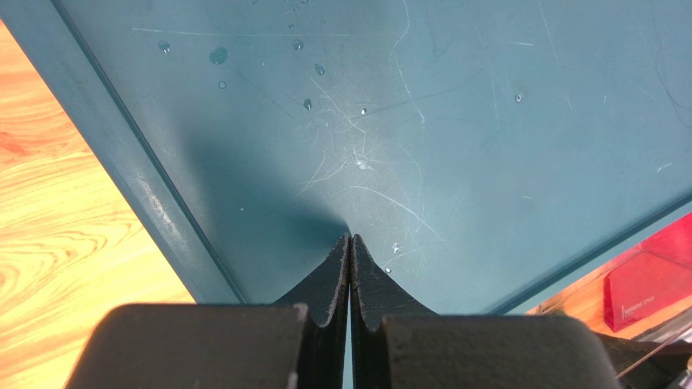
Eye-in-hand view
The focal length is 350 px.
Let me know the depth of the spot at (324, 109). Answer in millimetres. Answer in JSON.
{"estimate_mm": 133}

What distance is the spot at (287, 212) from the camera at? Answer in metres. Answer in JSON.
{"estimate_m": 0.139}

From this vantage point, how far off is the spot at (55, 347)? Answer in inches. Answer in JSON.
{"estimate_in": 10.8}

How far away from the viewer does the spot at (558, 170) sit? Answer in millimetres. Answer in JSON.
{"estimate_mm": 179}

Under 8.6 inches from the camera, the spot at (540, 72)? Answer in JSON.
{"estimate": true}

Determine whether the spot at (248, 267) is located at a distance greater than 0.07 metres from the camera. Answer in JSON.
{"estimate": true}

